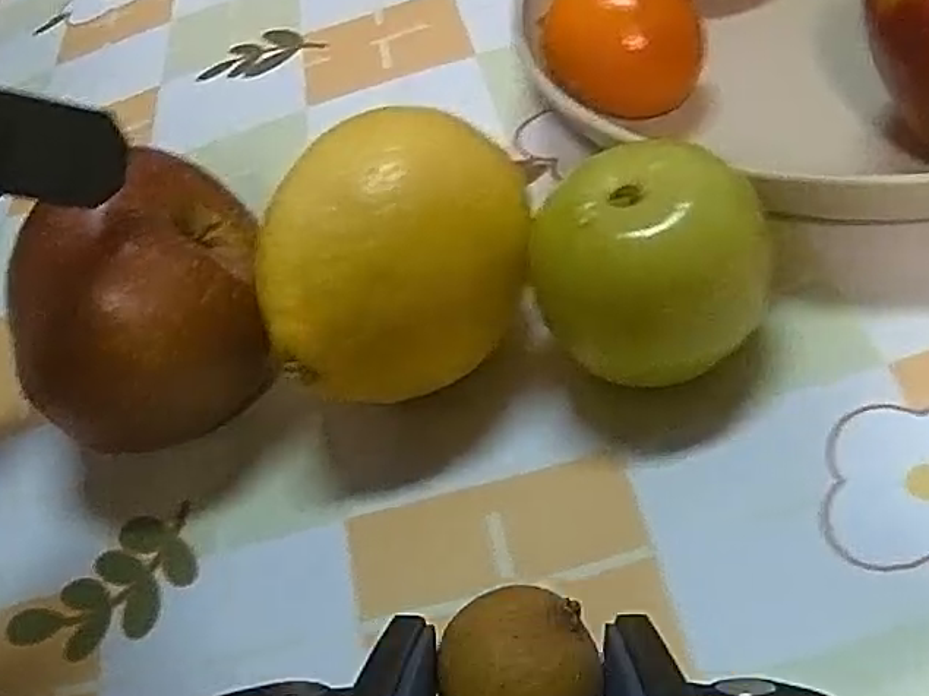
Query: Depth estimate for the plate @ column 790, row 104, please. Report lengths in millimetres.
Result: Roughly 268 mm.
Query: How far should the jaws open to grab the green apple @ column 651, row 243, in millimetres?
Result: I'd put it at 45 mm.
Query: will need to grip the lemon @ column 391, row 243, how wide is it
Report lengths in millimetres.
Result: Probably around 52 mm.
Query: Judging from the image, how far is the green apple @ column 651, row 243 from the plate @ column 790, row 104, in millimetres?
Result: Close to 100 mm.
